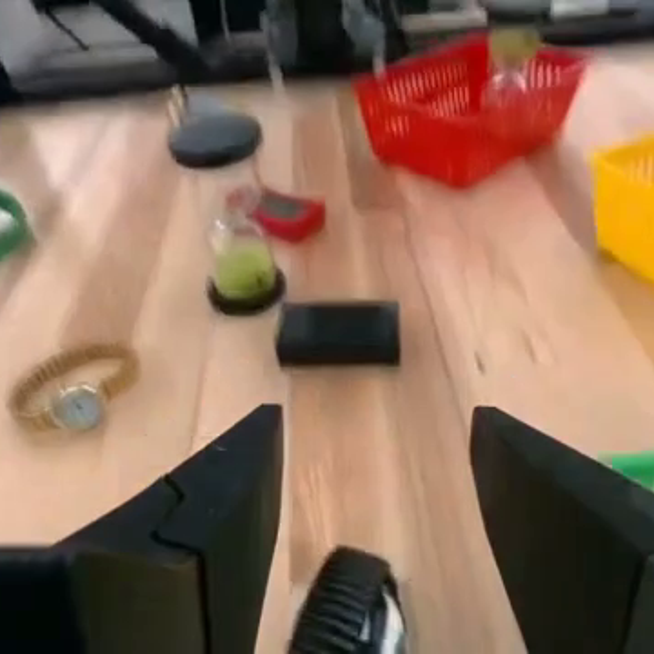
Up-down offset from the TCP line to the red bin at (x=449, y=137), per the wrist camera? Answer in centimetres. Format: JSON Use signs: + is down.
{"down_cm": -3.8}

Where does the red bin at (x=449, y=137) sit, left or right, with respect to the gripper? Format: JSON
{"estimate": "right"}

